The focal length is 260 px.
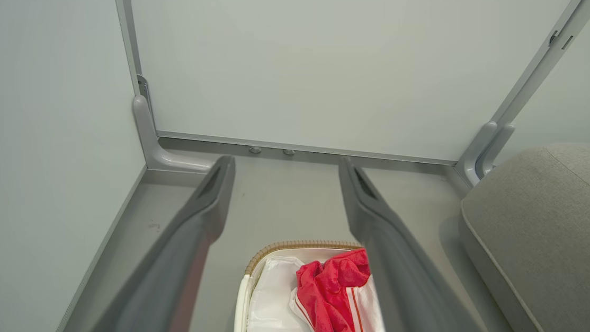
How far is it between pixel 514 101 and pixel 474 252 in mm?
449

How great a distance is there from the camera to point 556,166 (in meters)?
0.46

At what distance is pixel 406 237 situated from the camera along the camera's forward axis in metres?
0.07

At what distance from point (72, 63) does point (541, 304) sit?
805 millimetres

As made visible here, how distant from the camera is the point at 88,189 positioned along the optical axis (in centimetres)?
37.3

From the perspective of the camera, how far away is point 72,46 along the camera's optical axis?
0.30 metres

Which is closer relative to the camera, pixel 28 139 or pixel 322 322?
pixel 28 139

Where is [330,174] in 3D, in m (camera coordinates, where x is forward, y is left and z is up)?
(0.809, -0.110, -0.025)

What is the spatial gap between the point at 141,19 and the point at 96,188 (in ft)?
1.17

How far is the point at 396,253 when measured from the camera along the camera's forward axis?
0.228 ft

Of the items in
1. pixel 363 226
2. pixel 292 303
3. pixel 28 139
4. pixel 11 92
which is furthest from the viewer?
pixel 292 303

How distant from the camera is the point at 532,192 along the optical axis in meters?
0.48

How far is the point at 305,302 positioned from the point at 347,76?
0.50 m

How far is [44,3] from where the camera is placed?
0.786ft

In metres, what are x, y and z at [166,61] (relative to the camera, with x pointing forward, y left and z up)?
(0.557, 0.295, 0.240)

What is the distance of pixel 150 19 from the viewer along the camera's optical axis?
1.623 ft

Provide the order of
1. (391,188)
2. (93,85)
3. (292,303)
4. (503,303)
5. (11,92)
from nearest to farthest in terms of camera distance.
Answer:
(11,92) < (93,85) < (292,303) < (503,303) < (391,188)

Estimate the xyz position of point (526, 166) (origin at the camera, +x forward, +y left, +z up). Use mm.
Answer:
(502, -444, -1)

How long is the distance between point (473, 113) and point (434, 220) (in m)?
0.32

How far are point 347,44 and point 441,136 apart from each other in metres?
0.42

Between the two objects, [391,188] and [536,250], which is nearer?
[536,250]

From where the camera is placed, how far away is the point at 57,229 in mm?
318
